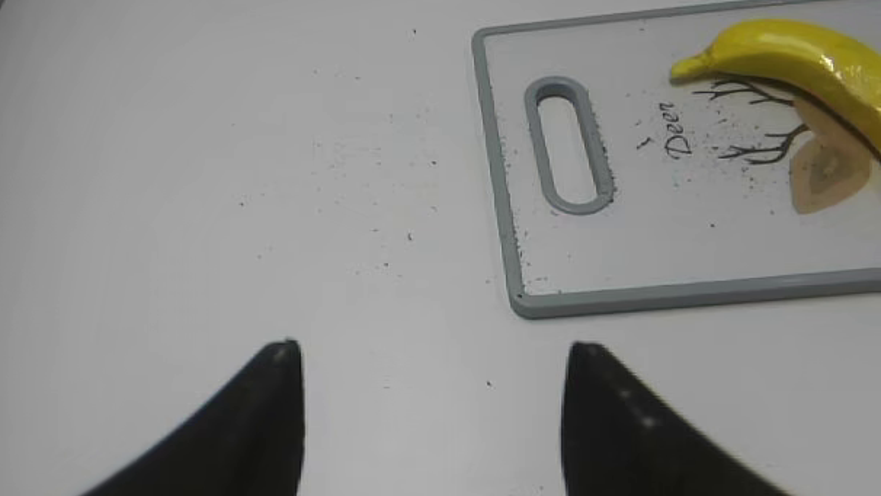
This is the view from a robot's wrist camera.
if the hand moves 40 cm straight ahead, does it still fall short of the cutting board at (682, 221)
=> no
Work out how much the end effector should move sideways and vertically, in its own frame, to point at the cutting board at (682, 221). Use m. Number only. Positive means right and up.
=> (0.138, -0.071)
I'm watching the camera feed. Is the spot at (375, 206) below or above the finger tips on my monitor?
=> above
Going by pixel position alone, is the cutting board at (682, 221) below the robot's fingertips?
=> no
